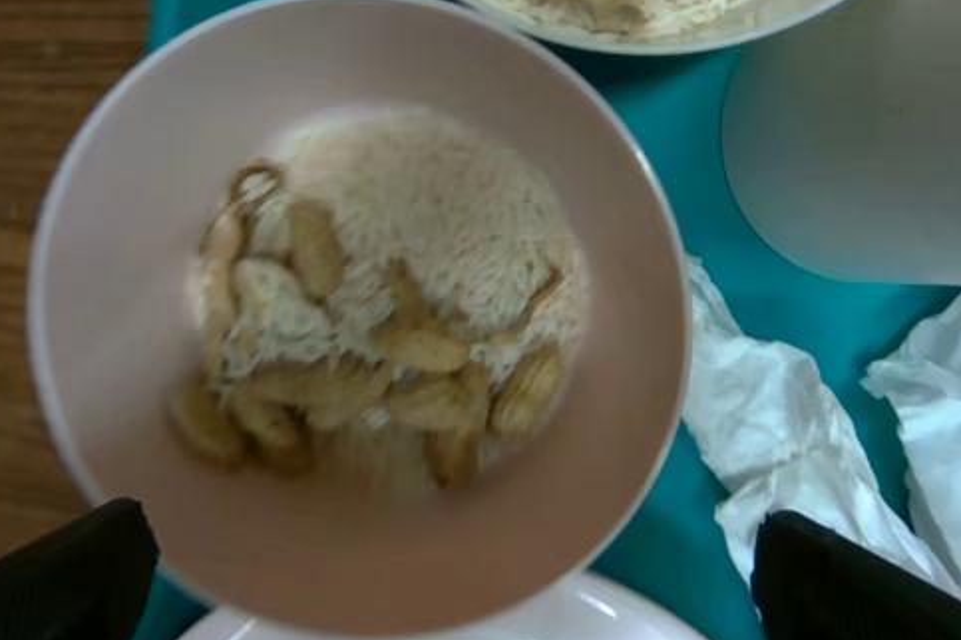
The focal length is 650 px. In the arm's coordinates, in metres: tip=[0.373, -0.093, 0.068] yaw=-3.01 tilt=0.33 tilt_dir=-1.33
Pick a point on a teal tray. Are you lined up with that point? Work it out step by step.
Teal tray: pixel (840, 319)
Going straight down, the gripper lands at: (460, 426)
Offset right in the picture: about 0.092 m
Offset up in the picture: about 0.024 m
Picture right, in the arm's axes = (cos(yaw), sin(yaw)) = (cos(-3.01), sin(-3.01)) = (-0.991, -0.131)
Picture up, in the arm's axes = (-sin(yaw), cos(yaw)) = (0.131, -0.991)
Move = offset right * picture right + offset up * picture up = 0.092 * (-0.991, -0.131) + 0.024 * (0.131, -0.991) = (-0.088, -0.036) m
New position = tip + move = (0.373, -0.093) + (-0.088, -0.036) = (0.285, -0.129) m
Length of the move = sqrt((-0.088)^2 + (-0.036)^2) = 0.095 m
Lined up (within 0.02 m)? 0.095 >= 0.02, so no
